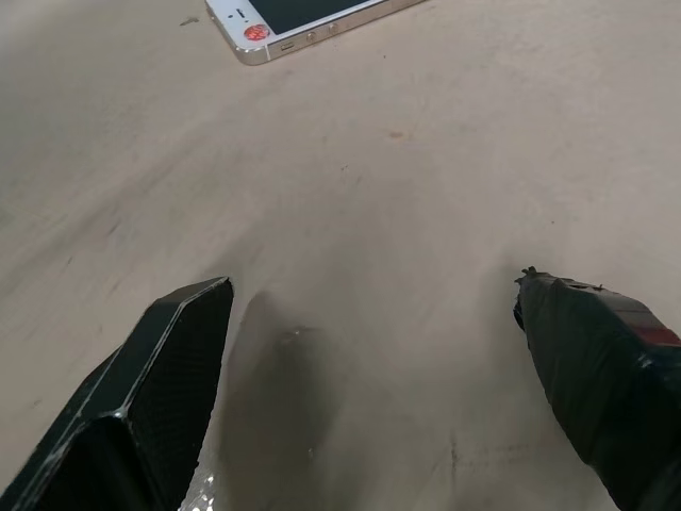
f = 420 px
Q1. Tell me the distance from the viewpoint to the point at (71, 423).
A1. In camera coordinates, the point at (71, 423) has a depth of 5.6 cm.

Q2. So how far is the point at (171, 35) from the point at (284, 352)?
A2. The distance separating the point at (171, 35) and the point at (284, 352) is roughly 15.4 cm.

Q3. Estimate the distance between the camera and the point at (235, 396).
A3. The point at (235, 396) lies at roughly 9.7 cm from the camera.

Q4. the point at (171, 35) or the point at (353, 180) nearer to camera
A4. Of the two, the point at (171, 35) and the point at (353, 180), the one nearest the camera is the point at (353, 180).

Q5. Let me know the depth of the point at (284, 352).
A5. Along the camera's viewing axis, the point at (284, 352) is 10.2 cm out.

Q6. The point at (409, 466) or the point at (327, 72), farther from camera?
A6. Comparing the point at (327, 72) and the point at (409, 466), the more distant object is the point at (327, 72).

